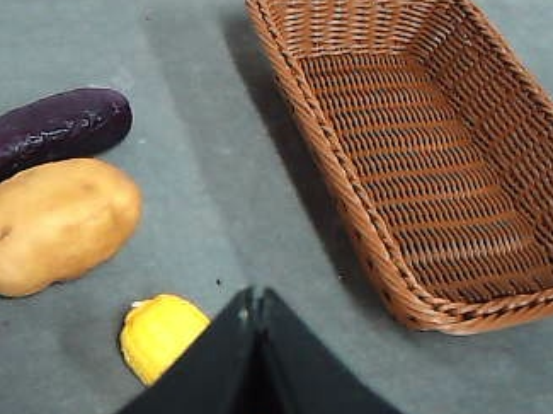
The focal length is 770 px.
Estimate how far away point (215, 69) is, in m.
0.578
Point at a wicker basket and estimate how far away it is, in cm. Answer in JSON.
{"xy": [487, 220], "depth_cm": 52.7}
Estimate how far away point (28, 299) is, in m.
0.409
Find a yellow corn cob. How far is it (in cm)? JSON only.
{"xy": [162, 326], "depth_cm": 37.4}
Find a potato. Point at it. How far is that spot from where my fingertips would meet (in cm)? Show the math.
Where the fingertips would meet: at (255, 314), depth ≈ 13.3 cm
Potato: at (57, 220), depth ≈ 38.3 cm
Forward = object depth - fingertip depth = 38.3 - 13.3 = 25.0 cm
Right of the fingertips ≈ -9.9 cm
Down from the fingertips ≈ 0.4 cm
Total distance = √(forward² + right² + down²) = √(25.0² + (-9.9)² + 0.4²) = 26.9 cm
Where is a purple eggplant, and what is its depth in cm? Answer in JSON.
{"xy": [82, 121], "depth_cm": 45.8}
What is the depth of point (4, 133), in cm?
43.6
